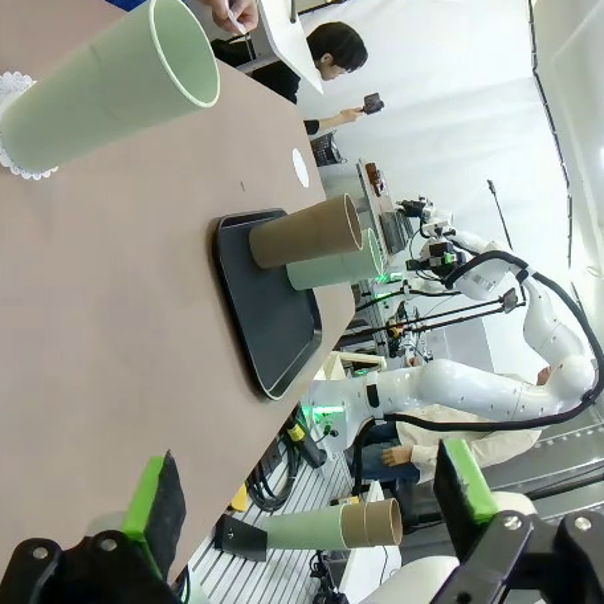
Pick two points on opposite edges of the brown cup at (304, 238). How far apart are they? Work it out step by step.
Physical span ≈ 7.3 cm
Opposite edges: (298, 210), (310, 259)
Apparent span = √((310 − 298)² + (259 − 210)²) = 50 px
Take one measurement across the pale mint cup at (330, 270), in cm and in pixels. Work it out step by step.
Physical span ≈ 16.5 cm
Opposite edges: (294, 287), (378, 249)
Apparent span = √((378 − 294)² + (287 − 249)²) = 92 px
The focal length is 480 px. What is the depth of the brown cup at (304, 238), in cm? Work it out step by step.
Distance from the camera = focal length × physical span ÷ apparent span = 480 × 7.3 ÷ 50 = 70.1 cm
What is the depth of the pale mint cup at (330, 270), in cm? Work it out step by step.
Distance from the camera = focal length × physical span ÷ apparent span = 480 × 16.5 ÷ 92 = 86.1 cm
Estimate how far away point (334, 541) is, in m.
0.756
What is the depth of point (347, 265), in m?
0.804
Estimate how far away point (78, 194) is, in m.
0.381
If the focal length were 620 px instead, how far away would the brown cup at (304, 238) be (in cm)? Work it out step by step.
Distance from the camera = focal length × physical span ÷ apparent span = 620 × 7.3 ÷ 50 = 90.5 cm
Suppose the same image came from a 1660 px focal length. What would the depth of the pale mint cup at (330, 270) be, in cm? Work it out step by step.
Distance from the camera = focal length × physical span ÷ apparent span = 1660 × 16.5 ÷ 92 = 297.7 cm
